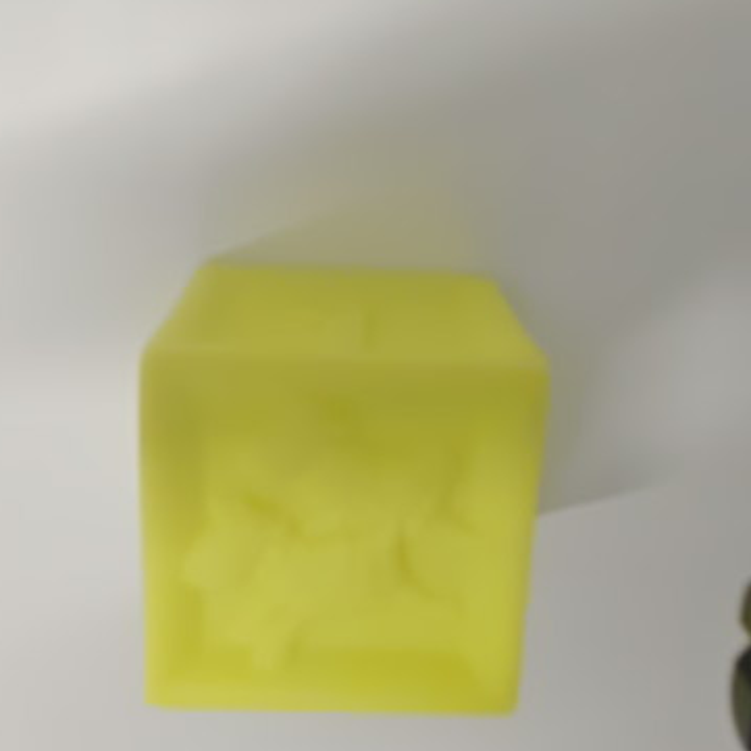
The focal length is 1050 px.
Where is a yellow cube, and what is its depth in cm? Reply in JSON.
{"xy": [344, 419], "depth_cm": 13.9}
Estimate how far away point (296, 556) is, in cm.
14.2
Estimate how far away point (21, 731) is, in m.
0.214
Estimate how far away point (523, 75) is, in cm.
17.9
